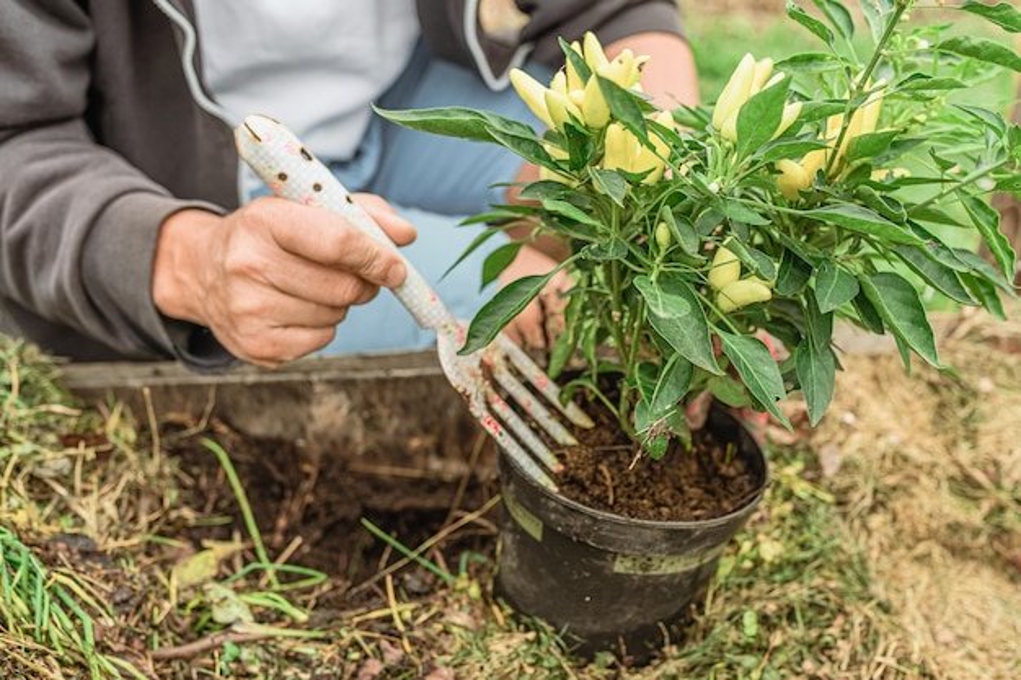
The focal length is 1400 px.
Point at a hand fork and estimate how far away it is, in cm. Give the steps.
Location: (424, 309)
Opposite edges: (245, 119), (558, 468)
Size in pixels = √((558 − 245)² + (468 − 119)²) = 469 px
True size ≈ 28.2 cm
Depth = focal length × true size / size in pixels = 1400 × 28.2 / 469 = 84.2 cm
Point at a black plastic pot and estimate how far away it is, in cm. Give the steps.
Location: (610, 560)
Opposite edges: (496, 586), (760, 498)
Size in pixels = √((760 − 496)² + (586 − 498)²) = 278 px
True size ≈ 17.1 cm
Depth = focal length × true size / size in pixels = 1400 × 17.1 / 278 = 86.1 cm
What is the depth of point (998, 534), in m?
1.054
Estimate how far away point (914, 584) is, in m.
0.993
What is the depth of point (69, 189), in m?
0.925
